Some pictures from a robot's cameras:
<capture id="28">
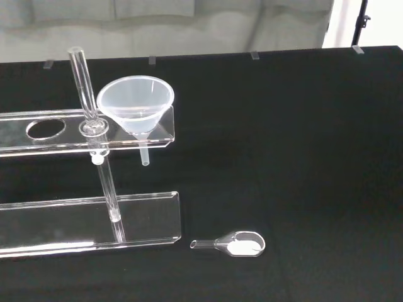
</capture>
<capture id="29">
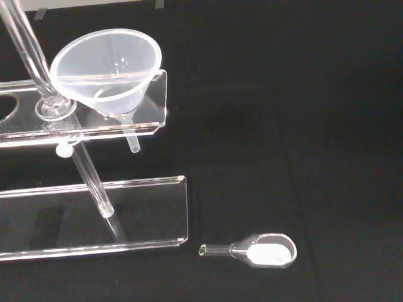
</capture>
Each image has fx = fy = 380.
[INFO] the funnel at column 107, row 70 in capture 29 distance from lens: 346 millimetres
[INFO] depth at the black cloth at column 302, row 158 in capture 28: 709 millimetres
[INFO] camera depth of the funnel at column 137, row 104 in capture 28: 487 millimetres
